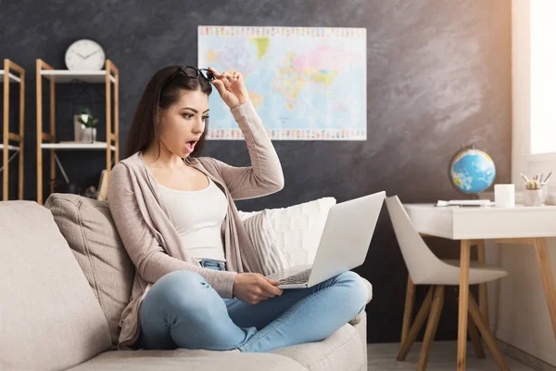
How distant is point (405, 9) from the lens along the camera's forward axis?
3.66 meters

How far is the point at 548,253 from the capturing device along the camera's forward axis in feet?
9.85

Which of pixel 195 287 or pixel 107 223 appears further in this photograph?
pixel 107 223

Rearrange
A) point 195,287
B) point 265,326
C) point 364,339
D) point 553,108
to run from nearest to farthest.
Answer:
point 195,287 → point 265,326 → point 364,339 → point 553,108

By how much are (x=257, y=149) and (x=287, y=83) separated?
1351 millimetres

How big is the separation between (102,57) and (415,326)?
2098mm

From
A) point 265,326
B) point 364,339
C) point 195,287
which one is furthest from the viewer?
point 364,339

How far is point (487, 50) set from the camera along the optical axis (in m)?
3.71

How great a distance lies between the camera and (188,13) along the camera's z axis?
11.7ft

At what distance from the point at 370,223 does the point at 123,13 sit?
2.17 meters

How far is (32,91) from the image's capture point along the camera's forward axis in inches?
139

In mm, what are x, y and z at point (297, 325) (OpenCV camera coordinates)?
(55, 384, 1847)

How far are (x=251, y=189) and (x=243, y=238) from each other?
0.19 m

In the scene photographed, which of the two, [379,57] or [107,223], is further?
[379,57]

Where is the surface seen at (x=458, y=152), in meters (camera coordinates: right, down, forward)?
(0.92, -0.17, 3.45)

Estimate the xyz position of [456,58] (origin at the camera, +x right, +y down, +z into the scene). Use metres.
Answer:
(0.98, -0.70, 3.69)

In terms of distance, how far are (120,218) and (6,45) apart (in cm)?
195

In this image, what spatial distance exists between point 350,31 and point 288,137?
0.66 meters

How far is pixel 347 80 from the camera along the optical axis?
3643 millimetres

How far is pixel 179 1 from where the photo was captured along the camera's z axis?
356 centimetres

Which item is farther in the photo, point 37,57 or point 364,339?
point 37,57

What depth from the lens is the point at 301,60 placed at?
142 inches

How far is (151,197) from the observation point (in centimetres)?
202
